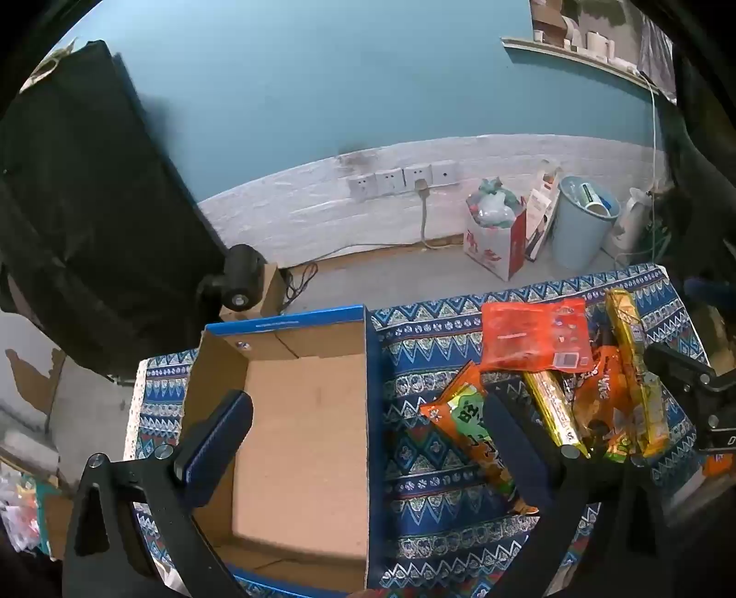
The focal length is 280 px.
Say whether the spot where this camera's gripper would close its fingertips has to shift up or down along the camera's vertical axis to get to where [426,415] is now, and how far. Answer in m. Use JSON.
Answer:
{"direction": "down", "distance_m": 0.089}

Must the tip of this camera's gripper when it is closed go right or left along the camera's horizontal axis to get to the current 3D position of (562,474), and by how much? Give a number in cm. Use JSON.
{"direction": "right", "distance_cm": 5.5}

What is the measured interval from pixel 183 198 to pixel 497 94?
99.0 cm

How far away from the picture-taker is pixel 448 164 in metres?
0.758

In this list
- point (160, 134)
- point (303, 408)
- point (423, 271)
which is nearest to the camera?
point (303, 408)

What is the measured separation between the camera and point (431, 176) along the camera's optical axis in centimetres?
79.2

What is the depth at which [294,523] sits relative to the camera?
276 millimetres

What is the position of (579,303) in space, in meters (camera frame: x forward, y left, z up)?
(0.291, -0.278, 0.008)

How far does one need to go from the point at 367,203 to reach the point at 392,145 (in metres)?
0.211

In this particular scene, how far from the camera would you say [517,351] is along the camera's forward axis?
300mm

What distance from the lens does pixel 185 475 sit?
5.6 centimetres

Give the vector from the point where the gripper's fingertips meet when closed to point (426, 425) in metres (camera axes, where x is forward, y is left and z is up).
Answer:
(0.182, -0.072, -0.103)

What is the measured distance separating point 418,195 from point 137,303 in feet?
2.872

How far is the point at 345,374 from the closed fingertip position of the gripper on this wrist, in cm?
26.3

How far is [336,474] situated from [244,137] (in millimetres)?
828

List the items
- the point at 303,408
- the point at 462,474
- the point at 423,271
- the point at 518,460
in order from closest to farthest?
the point at 518,460 < the point at 462,474 < the point at 303,408 < the point at 423,271

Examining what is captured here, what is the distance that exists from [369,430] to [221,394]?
9.41 inches

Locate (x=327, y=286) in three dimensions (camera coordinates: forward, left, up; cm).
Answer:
(101.1, 14.0, 8.4)

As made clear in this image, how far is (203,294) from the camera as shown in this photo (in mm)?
797

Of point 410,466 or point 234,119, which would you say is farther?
point 234,119

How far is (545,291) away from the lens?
1.255ft

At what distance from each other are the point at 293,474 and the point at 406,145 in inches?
32.24

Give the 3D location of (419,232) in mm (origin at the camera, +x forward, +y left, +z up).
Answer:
(972, -191, 277)

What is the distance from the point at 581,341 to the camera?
265 mm

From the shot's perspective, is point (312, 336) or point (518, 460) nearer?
point (518, 460)

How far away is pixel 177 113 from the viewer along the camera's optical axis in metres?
0.519
